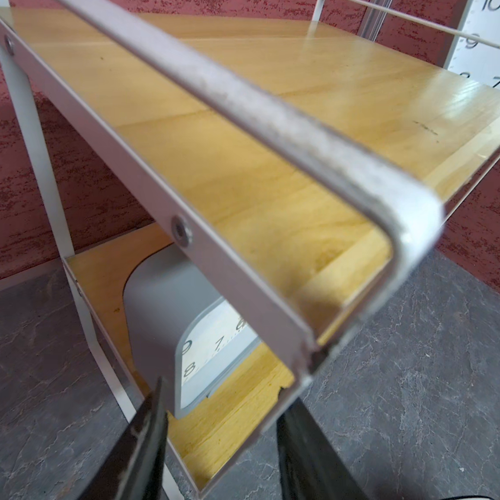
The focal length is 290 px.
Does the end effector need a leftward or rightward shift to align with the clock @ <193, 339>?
Pretty sure it's left.

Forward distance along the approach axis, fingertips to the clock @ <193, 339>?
Something like 1.7 inches.

